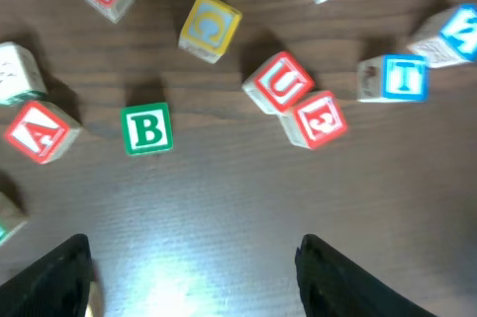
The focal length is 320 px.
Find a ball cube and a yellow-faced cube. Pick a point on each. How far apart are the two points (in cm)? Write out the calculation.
Ball cube: pixel (456, 34), depth: about 21.6 cm
Yellow-faced cube: pixel (214, 19), depth: about 20.1 cm
Gap in the image plane: about 16.6 cm
Depth gap = 21.6 - 20.1 = 1.5 cm
Total distance = sqrt(gap in the image plane^2 + depth gap^2) = sqrt(16.6^2 + 1.5^2) = 16.7 cm
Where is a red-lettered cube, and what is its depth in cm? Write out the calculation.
Position in the image: (280, 83)
Edge pixels: (256, 104), (299, 65)
Apparent size = sqrt((299 - 256)^2 + (104 - 65)^2) = 58 px
Actual size: about 3.7 cm
Distance from the camera = focal length * actual size / apparent size = 320 * 3.7 / 58 = 20.4 cm
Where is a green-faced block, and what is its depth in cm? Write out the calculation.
Position in the image: (145, 119)
Edge pixels: (143, 104), (150, 153)
Apparent size = sqrt((150 - 143)^2 + (153 - 104)^2) = 49 px
Actual size: about 3.1 cm
Distance from the camera = focal length * actual size / apparent size = 320 * 3.1 / 49 = 20.2 cm
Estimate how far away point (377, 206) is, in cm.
25.2
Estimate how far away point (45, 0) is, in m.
0.220
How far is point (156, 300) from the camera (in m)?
0.240
